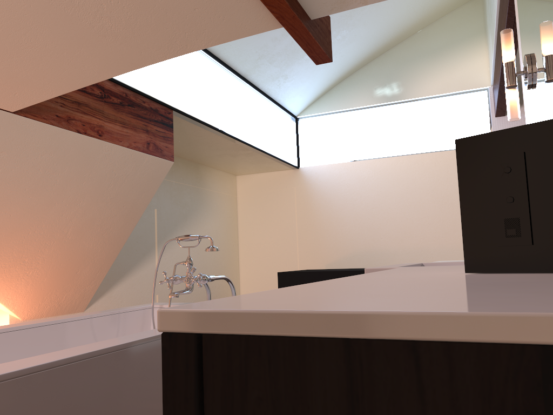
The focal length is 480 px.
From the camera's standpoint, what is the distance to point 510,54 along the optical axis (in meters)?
1.72

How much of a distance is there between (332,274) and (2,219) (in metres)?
2.54

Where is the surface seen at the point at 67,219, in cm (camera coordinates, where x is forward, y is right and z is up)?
(273, -119, 4)

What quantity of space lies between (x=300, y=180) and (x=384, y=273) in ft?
15.7

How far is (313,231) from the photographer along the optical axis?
5.33 meters

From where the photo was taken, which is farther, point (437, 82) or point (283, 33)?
point (437, 82)

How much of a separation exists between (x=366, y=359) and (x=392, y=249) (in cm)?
493

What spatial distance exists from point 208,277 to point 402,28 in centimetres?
379

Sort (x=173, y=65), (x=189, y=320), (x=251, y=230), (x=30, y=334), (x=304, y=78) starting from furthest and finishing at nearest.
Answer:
(x=251, y=230) > (x=304, y=78) > (x=173, y=65) > (x=30, y=334) > (x=189, y=320)

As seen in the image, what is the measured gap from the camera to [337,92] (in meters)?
5.37

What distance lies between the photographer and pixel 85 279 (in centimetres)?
320

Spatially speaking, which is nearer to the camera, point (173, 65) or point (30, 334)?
point (30, 334)

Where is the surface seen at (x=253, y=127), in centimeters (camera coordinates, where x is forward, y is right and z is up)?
(451, -22, 94)

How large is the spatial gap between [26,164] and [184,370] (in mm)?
2395

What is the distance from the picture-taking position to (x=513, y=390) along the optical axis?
0.59 ft

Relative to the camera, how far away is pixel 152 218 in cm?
421

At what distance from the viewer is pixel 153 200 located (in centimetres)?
425

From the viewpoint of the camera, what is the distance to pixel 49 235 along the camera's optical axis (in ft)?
8.87

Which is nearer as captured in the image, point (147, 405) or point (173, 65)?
point (147, 405)

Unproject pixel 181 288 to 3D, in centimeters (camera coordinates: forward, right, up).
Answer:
(455, -91, -59)

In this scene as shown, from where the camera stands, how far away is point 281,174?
5.54 meters

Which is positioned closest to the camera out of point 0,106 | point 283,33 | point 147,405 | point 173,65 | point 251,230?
point 147,405

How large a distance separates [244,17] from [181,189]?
2.57 m
